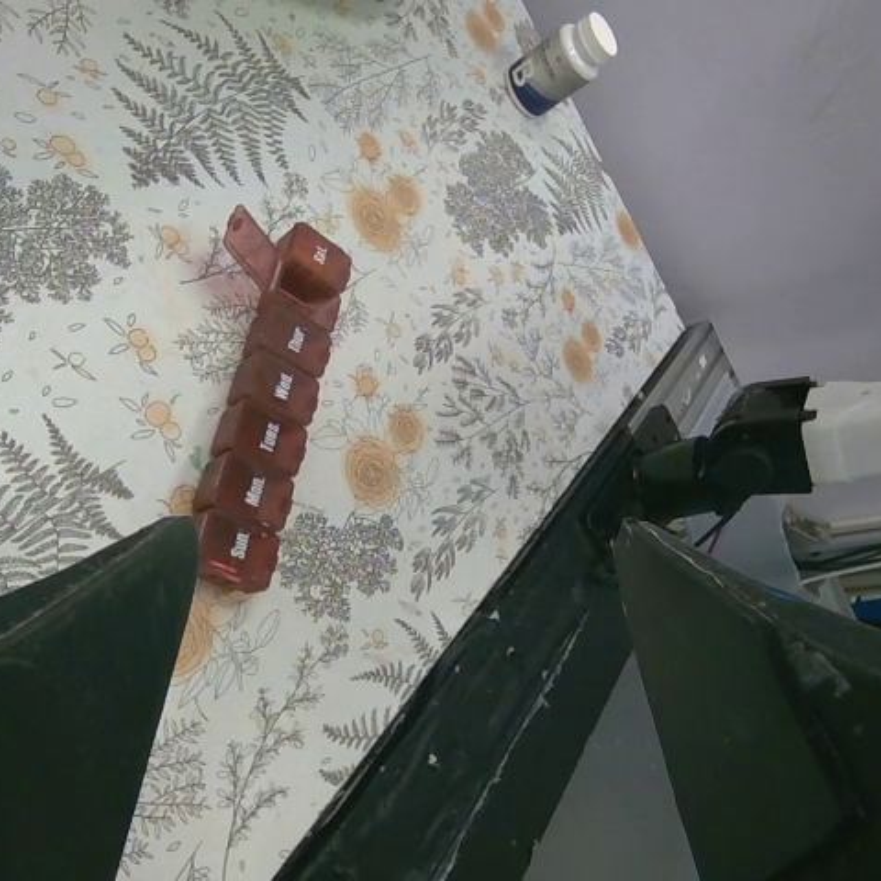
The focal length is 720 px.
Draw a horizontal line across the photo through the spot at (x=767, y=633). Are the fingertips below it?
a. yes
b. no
b.
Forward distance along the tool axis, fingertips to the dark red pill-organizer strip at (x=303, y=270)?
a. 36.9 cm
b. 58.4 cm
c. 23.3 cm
c.
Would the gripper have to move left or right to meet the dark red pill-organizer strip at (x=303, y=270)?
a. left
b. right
a.
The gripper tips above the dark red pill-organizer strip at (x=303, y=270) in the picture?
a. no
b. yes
a.
